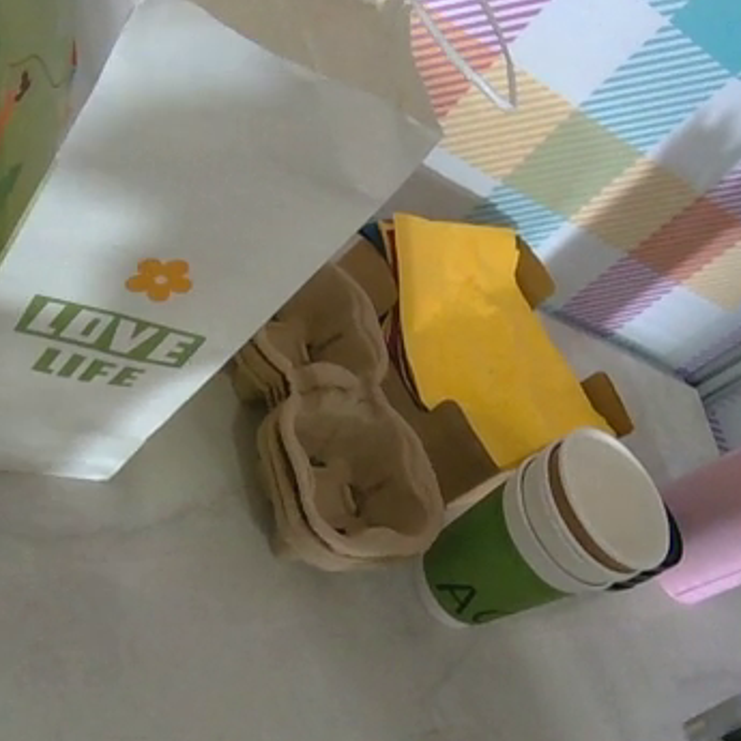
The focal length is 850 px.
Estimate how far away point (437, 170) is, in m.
0.719
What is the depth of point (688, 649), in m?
0.711
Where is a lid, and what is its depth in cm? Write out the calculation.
Location: (611, 492)
Edges: (588, 428), (635, 569)
Span in the image = √((635 − 588)² + (569 − 428)²) = 149 px
Real span ≈ 8.6 cm
Distance = focal length × real span / span in the image = 850 × 8.6 / 149 = 49.1 cm
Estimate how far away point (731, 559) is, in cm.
68.3
